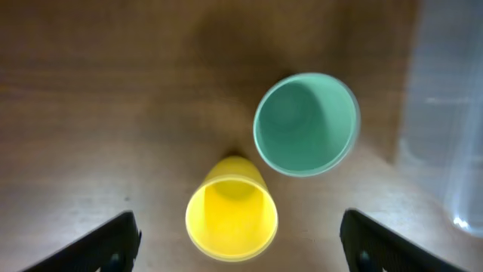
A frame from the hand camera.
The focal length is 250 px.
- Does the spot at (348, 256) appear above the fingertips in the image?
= no
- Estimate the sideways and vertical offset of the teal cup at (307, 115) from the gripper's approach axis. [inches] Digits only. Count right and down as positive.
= 2.7, 0.8
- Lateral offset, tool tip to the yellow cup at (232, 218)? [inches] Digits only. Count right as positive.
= -0.4
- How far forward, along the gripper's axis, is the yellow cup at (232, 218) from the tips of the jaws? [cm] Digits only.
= 12.2
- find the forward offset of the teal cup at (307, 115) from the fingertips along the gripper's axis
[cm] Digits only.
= 16.9
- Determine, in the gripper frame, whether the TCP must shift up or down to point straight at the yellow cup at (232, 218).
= down
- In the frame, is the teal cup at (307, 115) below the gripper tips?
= no
